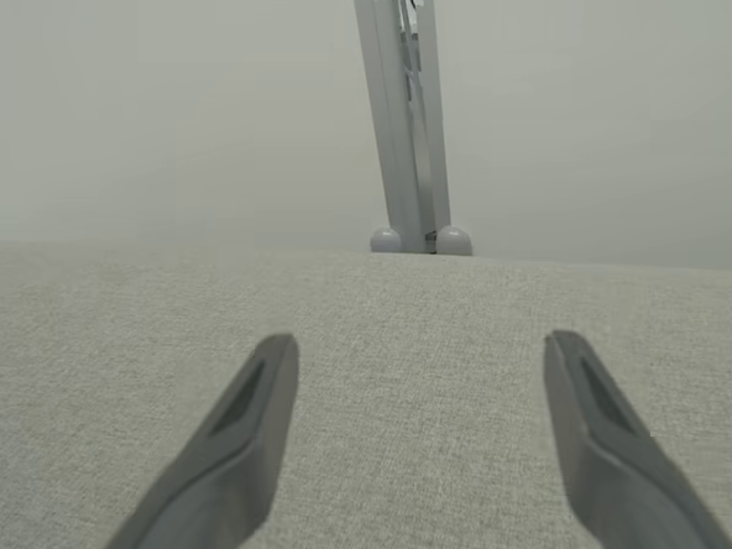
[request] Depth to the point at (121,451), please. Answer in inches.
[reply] 10.0 in.
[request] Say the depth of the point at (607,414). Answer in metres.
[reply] 0.089 m.
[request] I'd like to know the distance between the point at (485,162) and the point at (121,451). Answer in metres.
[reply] 0.472 m.
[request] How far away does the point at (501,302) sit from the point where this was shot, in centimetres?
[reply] 32.4 cm.
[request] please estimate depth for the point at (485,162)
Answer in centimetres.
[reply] 62.8 cm.
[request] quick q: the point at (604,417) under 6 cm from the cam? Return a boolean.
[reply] False
